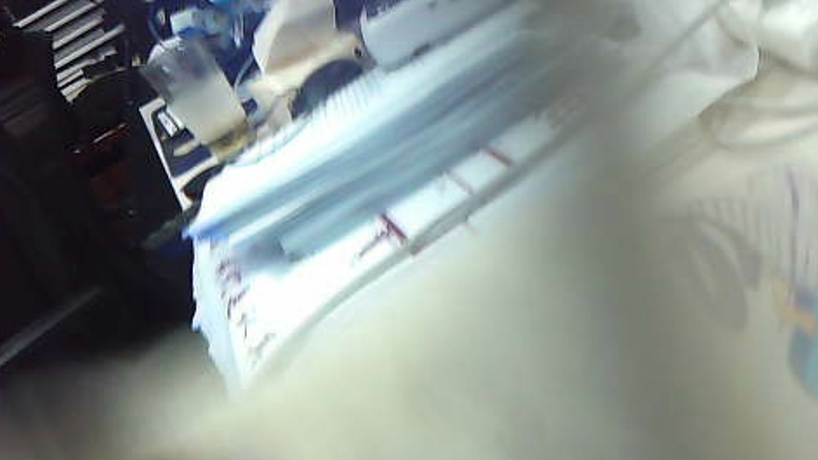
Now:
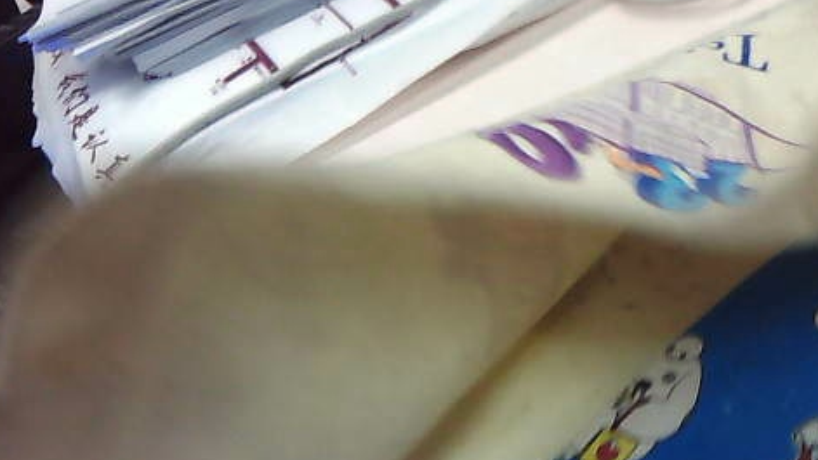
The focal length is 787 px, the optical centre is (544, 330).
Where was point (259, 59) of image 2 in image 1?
[390, 231]
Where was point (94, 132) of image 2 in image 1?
[246, 311]
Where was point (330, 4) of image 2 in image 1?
[451, 171]
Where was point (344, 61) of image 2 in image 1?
[466, 223]
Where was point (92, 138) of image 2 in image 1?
[245, 316]
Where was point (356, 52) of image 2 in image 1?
[477, 213]
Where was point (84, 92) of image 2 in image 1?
[237, 276]
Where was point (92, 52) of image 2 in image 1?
[245, 241]
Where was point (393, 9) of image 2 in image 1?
[507, 168]
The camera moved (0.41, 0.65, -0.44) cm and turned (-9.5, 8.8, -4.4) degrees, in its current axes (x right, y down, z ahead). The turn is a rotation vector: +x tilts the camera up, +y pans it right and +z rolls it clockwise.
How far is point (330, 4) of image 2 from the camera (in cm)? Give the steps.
In image 1: (451, 171)
Lens distortion: small
With the camera's turn undone = (451, 171) rotated by (9.5, -8.8, 4.4) degrees = (336, 9)
Disparity in x = 336 - 330 = 6 px, too small to triangulate
Depth by eye ≈ 56.1 cm
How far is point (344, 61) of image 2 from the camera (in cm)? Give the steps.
In image 1: (466, 223)
Lens distortion: small
With the camera's turn undone = (466, 223) rotated by (9.5, -8.8, 4.4) degrees = (350, 70)
Disparity in y = 70 - 61 = 9 px, too small to triangulate
Depth by eye ≈ 51.4 cm
